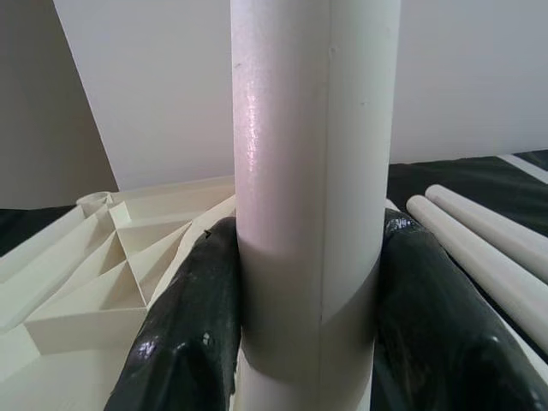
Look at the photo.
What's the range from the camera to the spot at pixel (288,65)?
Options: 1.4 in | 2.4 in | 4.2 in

2.4 in

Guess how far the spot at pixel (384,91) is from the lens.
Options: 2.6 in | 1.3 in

2.6 in

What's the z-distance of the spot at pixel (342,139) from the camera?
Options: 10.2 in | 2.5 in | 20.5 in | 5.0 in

2.5 in

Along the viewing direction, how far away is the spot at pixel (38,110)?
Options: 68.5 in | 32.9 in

32.9 in

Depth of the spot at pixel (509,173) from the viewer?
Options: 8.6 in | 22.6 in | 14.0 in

22.6 in

